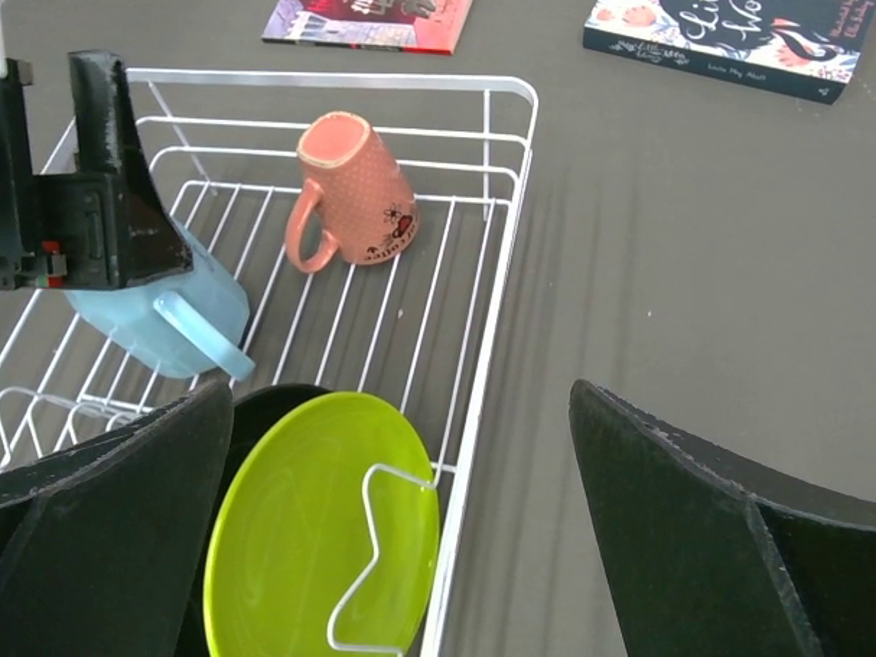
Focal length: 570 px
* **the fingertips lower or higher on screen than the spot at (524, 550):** higher
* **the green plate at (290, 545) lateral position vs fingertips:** left: 5.1 cm
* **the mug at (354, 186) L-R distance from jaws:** left: 3.2 cm
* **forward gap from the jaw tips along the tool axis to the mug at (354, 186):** 20.0 cm
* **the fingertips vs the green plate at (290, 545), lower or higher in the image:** higher
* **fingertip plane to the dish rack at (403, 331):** 16.7 cm
